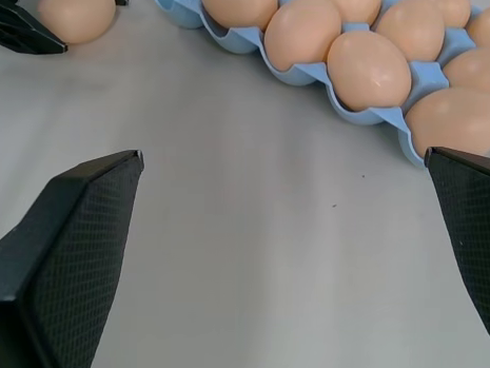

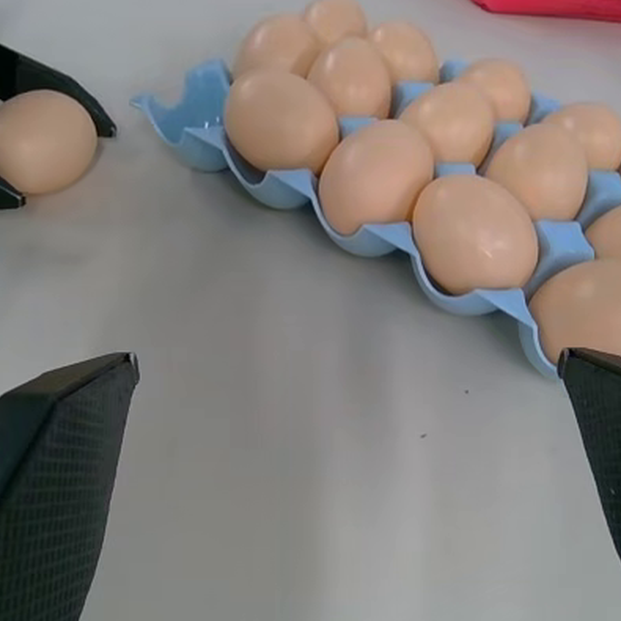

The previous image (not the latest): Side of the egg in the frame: right.
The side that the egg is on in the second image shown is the right.
